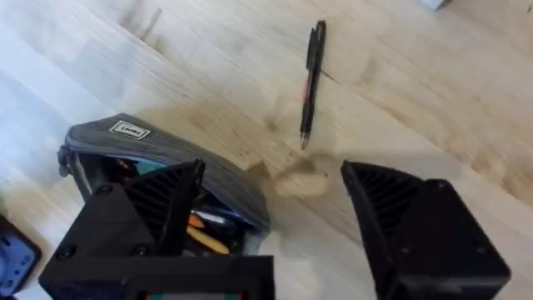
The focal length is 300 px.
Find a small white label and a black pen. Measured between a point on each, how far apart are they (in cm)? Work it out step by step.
Small white label: pixel (122, 127), depth ≈ 33.0 cm
Black pen: pixel (317, 40), depth ≈ 34.5 cm
Offset across the image ≈ 23.6 cm
Depth offset = 34.5 - 33.0 = 1.5 cm
Straight-line distance = sqrt(offset across the image^2 + depth offset^2) = sqrt(23.6^2 + 1.5^2) = 23.6 cm
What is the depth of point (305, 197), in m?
0.341
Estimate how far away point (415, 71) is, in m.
0.332
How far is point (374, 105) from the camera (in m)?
0.336
